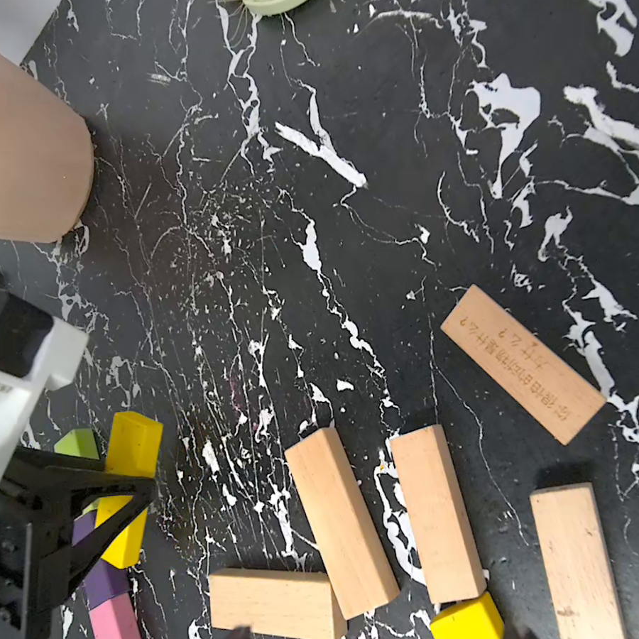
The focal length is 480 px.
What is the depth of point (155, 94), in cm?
35.9
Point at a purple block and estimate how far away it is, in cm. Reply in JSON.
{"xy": [106, 581], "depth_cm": 33.8}
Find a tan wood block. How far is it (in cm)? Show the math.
Pixel: (584, 598)
Edge pixels: (552, 598), (613, 585)
Size in pixels = √((613 - 552)² + (598 - 585)²) = 62 px
True size ≈ 2.5 cm
Depth = focal length · true size / size in pixels = 480 · 2.5 / 62 = 19.4 cm
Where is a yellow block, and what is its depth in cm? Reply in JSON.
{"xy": [466, 628], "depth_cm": 21.6}
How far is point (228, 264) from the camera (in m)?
0.317
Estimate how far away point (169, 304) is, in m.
0.342
